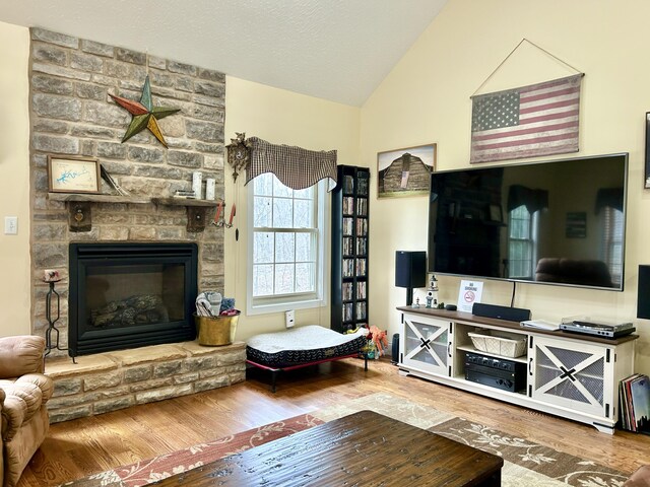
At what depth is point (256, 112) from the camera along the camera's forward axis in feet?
15.0

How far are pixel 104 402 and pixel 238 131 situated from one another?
2.47 metres

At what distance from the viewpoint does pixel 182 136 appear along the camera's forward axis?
4074 mm

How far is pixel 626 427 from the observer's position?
126 inches

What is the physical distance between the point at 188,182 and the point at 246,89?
1.05 meters

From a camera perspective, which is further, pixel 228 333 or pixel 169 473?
pixel 228 333

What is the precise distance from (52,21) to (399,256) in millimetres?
3259

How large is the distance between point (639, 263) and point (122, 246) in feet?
12.2

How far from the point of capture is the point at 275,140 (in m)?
4.68

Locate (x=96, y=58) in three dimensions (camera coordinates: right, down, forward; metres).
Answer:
(-1.67, -1.36, 3.62)

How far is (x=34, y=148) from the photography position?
3361mm

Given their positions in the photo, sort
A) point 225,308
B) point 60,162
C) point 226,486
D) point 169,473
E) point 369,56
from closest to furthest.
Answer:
point 226,486, point 169,473, point 60,162, point 225,308, point 369,56

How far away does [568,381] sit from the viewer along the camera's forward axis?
131 inches

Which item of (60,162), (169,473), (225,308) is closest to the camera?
(169,473)

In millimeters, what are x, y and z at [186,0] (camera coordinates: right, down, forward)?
(-1002, -1759, 3564)

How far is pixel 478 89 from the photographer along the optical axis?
433 centimetres

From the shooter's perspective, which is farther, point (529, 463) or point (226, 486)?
point (529, 463)

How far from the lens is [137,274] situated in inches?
155

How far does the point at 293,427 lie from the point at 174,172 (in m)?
2.22

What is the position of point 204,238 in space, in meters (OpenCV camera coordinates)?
(-1.03, -0.04, 4.22)

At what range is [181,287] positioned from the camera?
4141 mm

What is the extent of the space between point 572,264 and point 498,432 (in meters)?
1.31
